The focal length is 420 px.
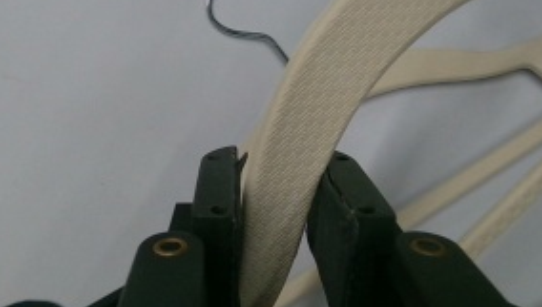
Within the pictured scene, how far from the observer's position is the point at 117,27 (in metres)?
0.212

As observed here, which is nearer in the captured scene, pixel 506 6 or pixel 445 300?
pixel 445 300

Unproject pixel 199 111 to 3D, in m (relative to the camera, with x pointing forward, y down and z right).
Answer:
(0.185, -0.019, -0.033)

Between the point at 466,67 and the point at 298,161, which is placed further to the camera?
the point at 466,67

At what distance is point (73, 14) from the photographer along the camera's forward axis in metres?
0.221

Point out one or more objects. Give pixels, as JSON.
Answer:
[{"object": "cream hanger", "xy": [323, 102]}]

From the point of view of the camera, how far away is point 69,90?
0.201 metres

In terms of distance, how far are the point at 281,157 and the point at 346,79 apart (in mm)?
20

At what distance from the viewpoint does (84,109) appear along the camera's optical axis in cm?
19.5

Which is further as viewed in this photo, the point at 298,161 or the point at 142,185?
the point at 142,185

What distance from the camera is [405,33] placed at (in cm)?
8.0

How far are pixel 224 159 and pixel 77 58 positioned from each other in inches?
5.82

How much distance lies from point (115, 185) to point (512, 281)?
0.503 ft

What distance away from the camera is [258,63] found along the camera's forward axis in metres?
0.190

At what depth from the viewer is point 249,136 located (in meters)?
0.176

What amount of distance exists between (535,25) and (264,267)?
0.158 metres

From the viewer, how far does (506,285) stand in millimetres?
142

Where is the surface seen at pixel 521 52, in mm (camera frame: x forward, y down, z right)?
(170, -39, 96)
